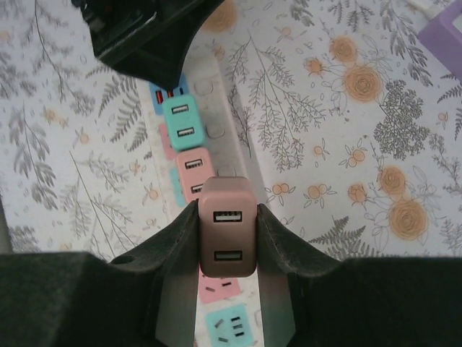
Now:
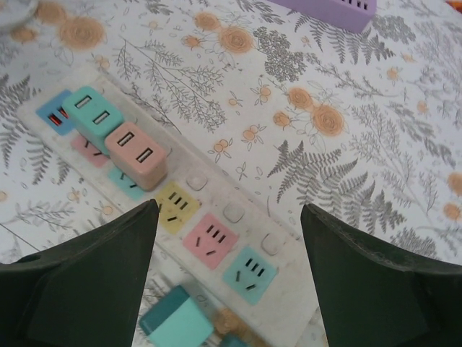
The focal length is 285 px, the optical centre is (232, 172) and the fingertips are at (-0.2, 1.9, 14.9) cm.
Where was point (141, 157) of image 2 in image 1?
[196, 187]
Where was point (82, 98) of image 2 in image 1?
[181, 105]
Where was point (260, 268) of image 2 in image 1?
[241, 330]
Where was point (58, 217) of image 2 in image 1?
[115, 179]
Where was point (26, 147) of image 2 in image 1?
[120, 105]
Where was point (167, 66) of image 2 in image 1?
[275, 83]
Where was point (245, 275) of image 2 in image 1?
[224, 327]
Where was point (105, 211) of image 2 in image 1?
[151, 194]
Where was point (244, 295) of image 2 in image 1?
[212, 340]
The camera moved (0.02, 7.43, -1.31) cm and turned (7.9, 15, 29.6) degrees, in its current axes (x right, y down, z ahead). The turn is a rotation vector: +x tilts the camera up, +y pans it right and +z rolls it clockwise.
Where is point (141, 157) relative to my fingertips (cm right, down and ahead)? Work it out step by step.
Same point in image 1: (196, 187)
Lens distortion: small
With the camera's turn undone = (196, 187) rotated by (-7.9, -15, -29.6) degrees = (142, 265)
Parallax in y = 265 - 157 = 108 px
Pixels from centre = 265 - 172 = 93 px
Depth = (focal length * move down - pixels from centre * move ahead) / parallax = (285 * 7.43 - 93 * (-1.31)) / 108 = (2117.55 - (-121.83)) / 108 = 2239.38 / 108 = 20.7 cm
Right of the camera = (x - centre x) * depth / focal length = (141 - 232) * 20.7 / 285 = -6.6 cm
Down from the camera = (y - centre y) * depth / focal length = (157 - 172) * 20.7 / 285 = -1.1 cm
From the fingertips = (right, down, depth) - fingertips = (-6.6, -1.1, 20.7) - (-0.2, 1.9, 14.9) = (-6.4, -3.0, 5.8) cm
Between the fingers? no
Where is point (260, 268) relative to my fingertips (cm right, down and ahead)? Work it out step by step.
Same point in image 1: (241, 330)
Lens distortion: small
With the camera's turn undone = (241, 330) rotated by (-7.9, -15, -29.6) degrees = (261, 374)
Parallax in y = 374 - 268 = 106 px
Pixels from centre = 374 - 172 = 202 px
Depth = (focal length * move down - pixels from centre * move ahead) / parallax = (285 * 7.43 - 202 * (-1.31)) / 106 = (2117.55 - (-264.62)) / 106 = 2382.17 / 106 = 22.5 cm
Right of the camera = (x - centre x) * depth / focal length = (260 - 232) * 22.5 / 285 = 2.2 cm
Down from the camera = (y - centre y) * depth / focal length = (268 - 172) * 22.5 / 285 = 7.6 cm
From the fingertips = (right, down, depth) - fingertips = (2.2, 7.6, 22.5) - (-0.2, 1.9, 14.9) = (2.4, 5.7, 7.6) cm
Between the fingers? no
